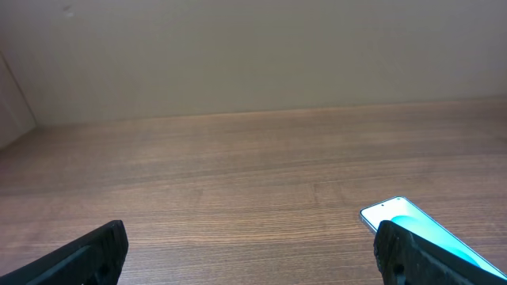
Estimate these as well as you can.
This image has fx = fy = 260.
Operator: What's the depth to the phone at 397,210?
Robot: 0.310 meters
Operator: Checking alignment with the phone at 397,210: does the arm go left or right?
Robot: right
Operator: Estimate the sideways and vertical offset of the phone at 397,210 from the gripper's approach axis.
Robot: 0.175 meters to the right, 0.138 meters down
